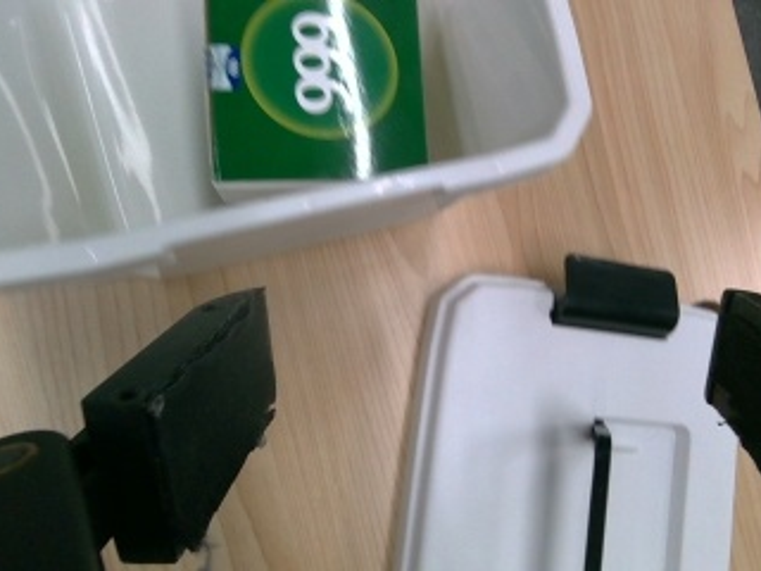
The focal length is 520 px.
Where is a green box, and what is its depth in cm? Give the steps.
Position in the image: (315, 60)
Edge pixels: (209, 95), (423, 84)
Apparent span = √((423 − 209)² + (95 − 84)²) = 214 px
Real span ≈ 7.4 cm
Depth = focal length × real span ÷ apparent span = 520 × 7.4 ÷ 214 = 18.0 cm
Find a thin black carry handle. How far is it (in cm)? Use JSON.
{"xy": [602, 434], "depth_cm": 23.6}
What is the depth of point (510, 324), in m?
0.25
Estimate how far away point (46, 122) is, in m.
0.23
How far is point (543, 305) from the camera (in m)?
0.26
